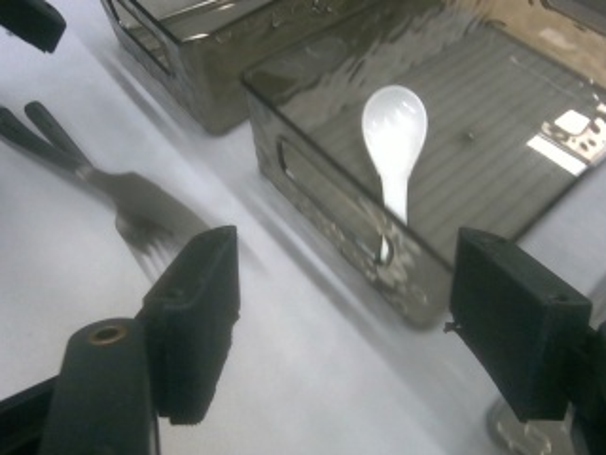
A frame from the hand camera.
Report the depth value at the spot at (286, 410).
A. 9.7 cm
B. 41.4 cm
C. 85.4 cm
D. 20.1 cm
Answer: D. 20.1 cm
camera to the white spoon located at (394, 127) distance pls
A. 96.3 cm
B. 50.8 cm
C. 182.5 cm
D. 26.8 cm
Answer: D. 26.8 cm
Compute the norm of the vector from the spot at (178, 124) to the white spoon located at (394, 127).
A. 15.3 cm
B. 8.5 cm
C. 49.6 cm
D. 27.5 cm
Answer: A. 15.3 cm
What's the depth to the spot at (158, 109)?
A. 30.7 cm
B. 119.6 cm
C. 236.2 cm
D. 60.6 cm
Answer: A. 30.7 cm
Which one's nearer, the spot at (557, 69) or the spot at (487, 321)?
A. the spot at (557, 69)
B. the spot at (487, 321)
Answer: B. the spot at (487, 321)
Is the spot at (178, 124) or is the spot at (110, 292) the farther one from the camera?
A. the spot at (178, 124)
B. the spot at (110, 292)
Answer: A. the spot at (178, 124)
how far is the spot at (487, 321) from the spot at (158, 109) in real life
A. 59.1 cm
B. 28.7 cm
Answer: B. 28.7 cm
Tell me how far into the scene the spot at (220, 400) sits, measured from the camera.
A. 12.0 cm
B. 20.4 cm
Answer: B. 20.4 cm
